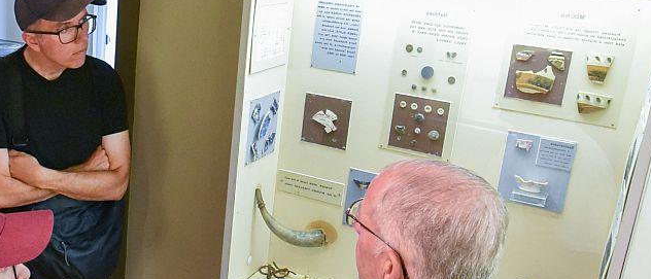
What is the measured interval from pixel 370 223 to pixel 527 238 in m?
1.06

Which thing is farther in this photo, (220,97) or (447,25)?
(220,97)

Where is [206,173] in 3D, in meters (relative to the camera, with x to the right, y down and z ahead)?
(-0.51, 0.15, 3.09)

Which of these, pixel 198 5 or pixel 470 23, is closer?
pixel 470 23

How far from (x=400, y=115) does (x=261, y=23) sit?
1.97 ft

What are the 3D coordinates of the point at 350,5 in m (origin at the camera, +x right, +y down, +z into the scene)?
(0.08, -0.47, 2.65)

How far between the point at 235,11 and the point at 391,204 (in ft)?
4.78

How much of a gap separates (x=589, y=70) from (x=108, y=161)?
1.82 m

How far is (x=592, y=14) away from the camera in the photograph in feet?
7.63

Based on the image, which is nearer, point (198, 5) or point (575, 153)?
point (575, 153)

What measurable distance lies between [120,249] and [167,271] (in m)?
0.24

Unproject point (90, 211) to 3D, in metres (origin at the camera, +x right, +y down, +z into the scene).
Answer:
(-0.99, 0.30, 2.96)

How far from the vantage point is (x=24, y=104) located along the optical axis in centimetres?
277

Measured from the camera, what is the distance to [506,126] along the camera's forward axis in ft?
8.35

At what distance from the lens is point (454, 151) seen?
2.63 meters

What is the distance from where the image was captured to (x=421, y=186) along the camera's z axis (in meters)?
1.68

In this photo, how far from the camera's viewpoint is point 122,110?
9.75 ft

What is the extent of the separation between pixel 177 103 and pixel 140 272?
2.80ft

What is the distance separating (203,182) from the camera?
311 cm

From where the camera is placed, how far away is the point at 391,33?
2618 mm

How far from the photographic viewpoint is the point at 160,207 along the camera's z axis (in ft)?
10.5
